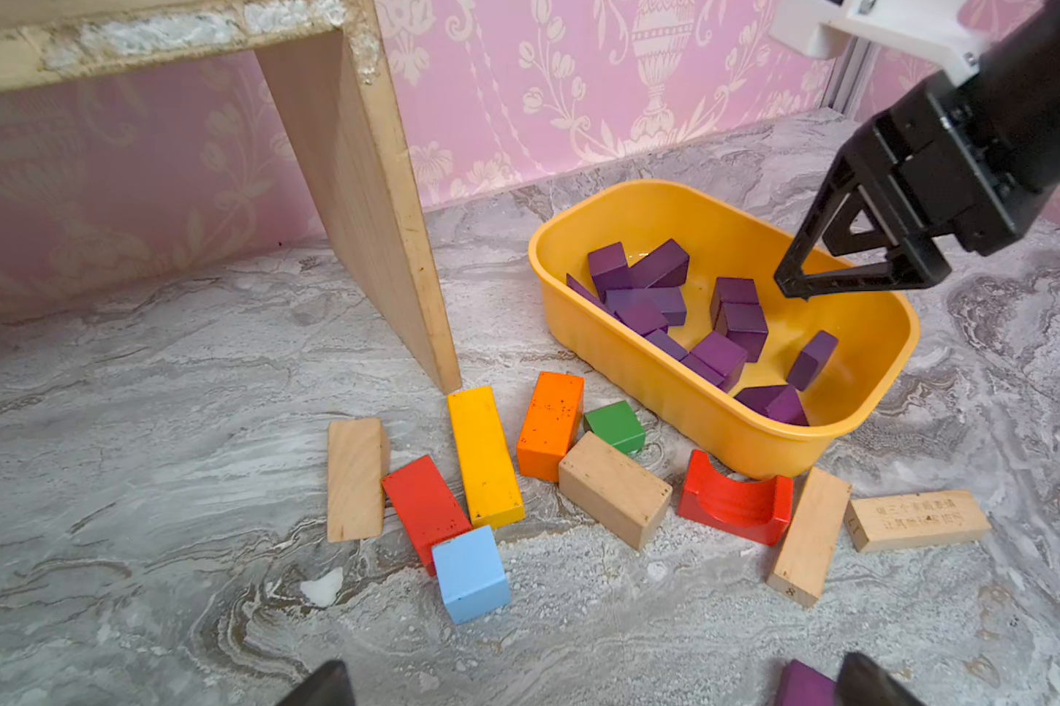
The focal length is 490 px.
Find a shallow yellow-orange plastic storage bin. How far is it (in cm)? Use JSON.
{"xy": [642, 211], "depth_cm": 41.6}
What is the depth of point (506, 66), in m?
0.475
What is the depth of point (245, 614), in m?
0.250
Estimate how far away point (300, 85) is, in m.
0.273
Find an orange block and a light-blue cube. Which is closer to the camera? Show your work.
Orange block: pixel (555, 409), depth ≈ 30.0 cm
Light-blue cube: pixel (472, 579), depth ≈ 23.5 cm
Depths: 23.5 < 30.0
Closer: light-blue cube
